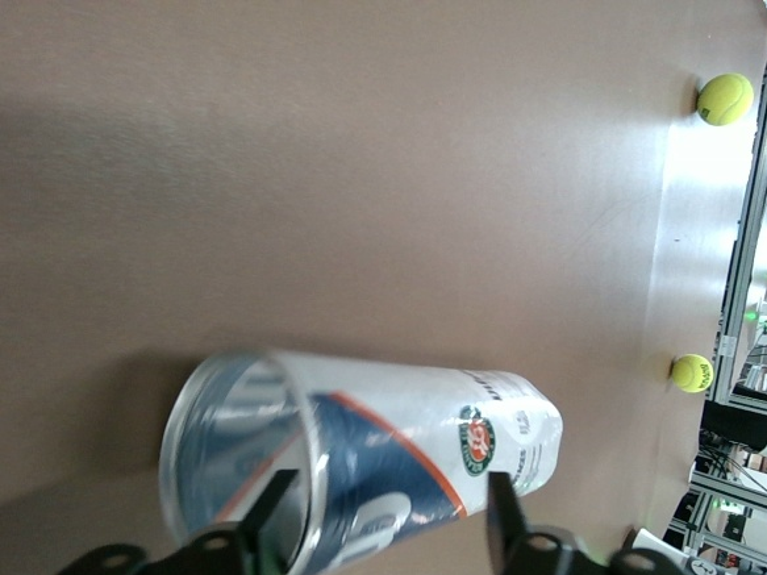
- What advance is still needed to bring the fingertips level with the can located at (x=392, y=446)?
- About 0.3 inches.
